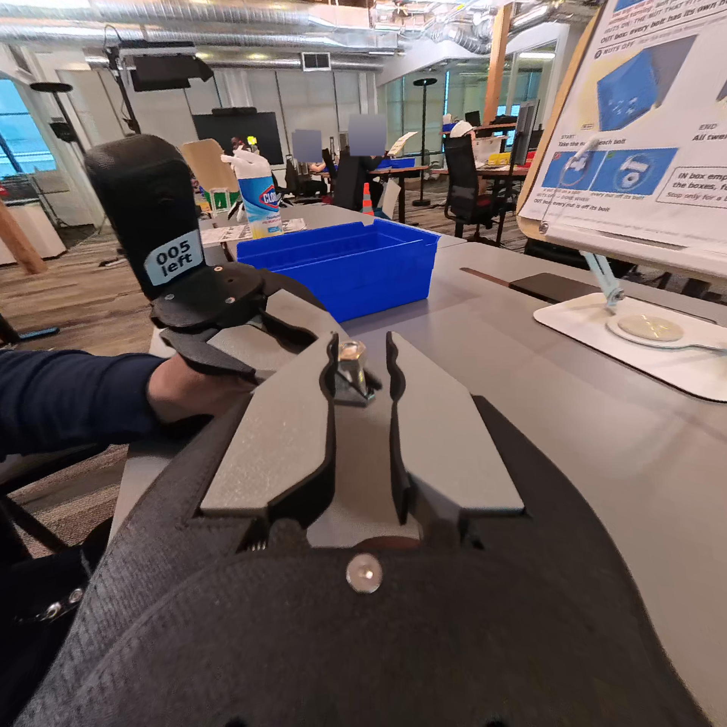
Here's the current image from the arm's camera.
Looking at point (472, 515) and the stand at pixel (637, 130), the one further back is the stand at pixel (637, 130).
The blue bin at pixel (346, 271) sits 423mm from the camera.
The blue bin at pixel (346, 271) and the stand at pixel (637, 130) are 328mm apart.
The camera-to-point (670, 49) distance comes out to 267mm.
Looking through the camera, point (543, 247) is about 1974mm away.
